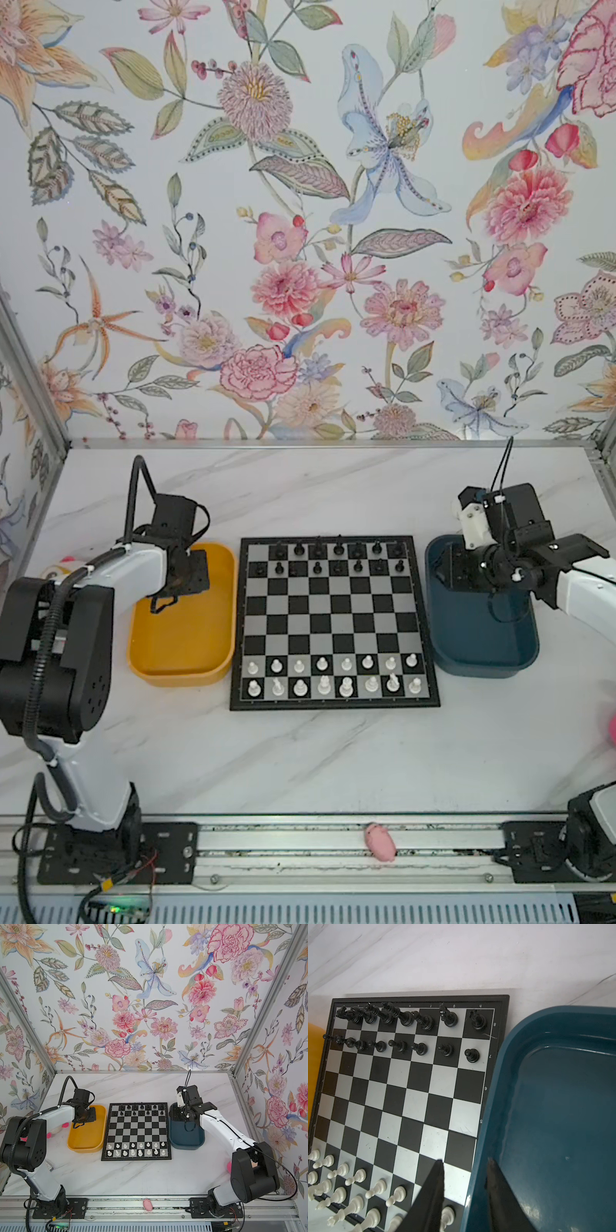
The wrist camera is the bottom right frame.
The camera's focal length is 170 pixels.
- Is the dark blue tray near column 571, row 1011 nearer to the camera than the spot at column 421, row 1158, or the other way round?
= dark blue tray near column 571, row 1011
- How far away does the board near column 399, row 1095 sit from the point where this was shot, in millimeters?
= 244
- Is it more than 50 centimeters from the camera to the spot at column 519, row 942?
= No.
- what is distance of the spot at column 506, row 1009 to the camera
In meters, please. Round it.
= 0.20
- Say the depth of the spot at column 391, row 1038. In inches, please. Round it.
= 10
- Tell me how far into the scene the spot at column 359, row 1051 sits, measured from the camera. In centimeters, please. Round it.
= 28
